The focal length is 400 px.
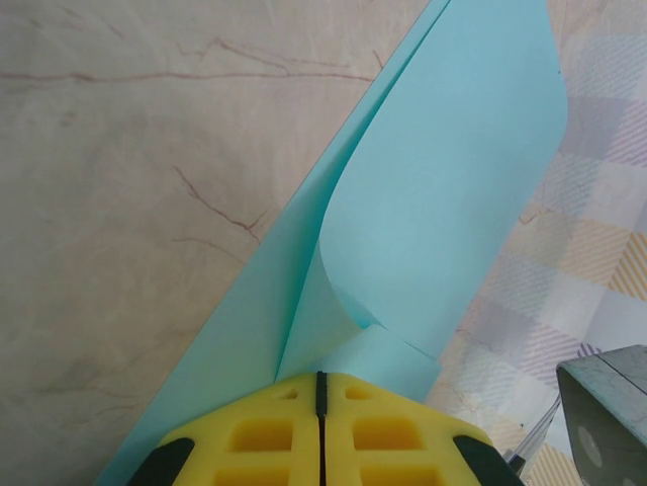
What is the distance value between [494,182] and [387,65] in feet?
0.223

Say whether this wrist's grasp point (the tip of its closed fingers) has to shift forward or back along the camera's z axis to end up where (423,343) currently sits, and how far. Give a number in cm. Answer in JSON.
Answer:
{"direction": "forward", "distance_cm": 3.5}

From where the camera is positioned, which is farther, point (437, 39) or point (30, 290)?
point (437, 39)

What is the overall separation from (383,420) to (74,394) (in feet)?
0.160

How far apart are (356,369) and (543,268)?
168 mm

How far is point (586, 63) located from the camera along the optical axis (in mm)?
155

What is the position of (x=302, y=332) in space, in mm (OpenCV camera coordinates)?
(-3, 18, 81)

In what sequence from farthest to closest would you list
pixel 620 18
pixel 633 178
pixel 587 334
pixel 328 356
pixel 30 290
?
pixel 587 334 → pixel 633 178 → pixel 620 18 → pixel 328 356 → pixel 30 290

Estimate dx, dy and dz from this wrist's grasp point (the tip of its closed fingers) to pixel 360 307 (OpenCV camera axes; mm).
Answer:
(9, -20, 1)

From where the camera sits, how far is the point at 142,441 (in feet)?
0.208

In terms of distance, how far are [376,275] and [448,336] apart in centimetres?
6.4

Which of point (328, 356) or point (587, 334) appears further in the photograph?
point (587, 334)

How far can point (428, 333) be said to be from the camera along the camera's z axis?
12.8 cm

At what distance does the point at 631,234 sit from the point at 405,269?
0.542 m

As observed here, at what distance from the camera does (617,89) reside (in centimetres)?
20.1

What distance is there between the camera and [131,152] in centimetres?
4.8

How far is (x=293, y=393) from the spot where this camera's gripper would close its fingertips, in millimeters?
16

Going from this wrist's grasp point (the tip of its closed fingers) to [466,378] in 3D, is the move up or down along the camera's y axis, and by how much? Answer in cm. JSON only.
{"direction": "down", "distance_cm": 2.8}

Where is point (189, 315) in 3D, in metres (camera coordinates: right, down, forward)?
(-0.020, 0.011, 0.062)

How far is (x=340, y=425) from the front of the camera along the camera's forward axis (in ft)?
0.216

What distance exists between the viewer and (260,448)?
0.071 meters

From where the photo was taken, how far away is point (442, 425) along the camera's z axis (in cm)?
6.5

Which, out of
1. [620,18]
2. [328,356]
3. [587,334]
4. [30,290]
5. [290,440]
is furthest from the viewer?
[587,334]

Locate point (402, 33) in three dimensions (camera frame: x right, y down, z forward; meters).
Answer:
(0.016, -0.040, 0.074)

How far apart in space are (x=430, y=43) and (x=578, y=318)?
43.0 cm

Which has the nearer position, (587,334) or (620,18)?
(620,18)

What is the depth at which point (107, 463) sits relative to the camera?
0.061m
